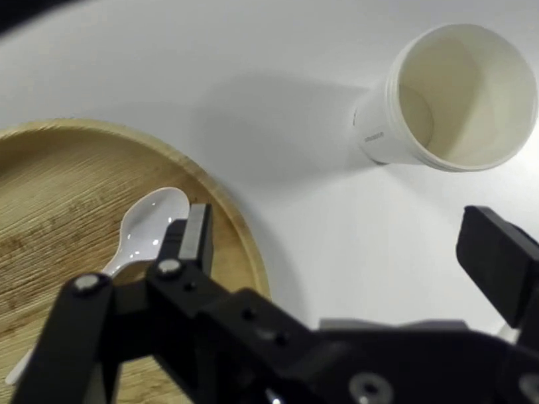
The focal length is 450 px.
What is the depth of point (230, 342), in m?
0.085
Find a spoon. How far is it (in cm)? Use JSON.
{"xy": [160, 207], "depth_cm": 29.7}
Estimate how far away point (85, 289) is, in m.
0.105
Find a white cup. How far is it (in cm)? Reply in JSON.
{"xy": [446, 116], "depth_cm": 31.8}
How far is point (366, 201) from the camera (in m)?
0.326
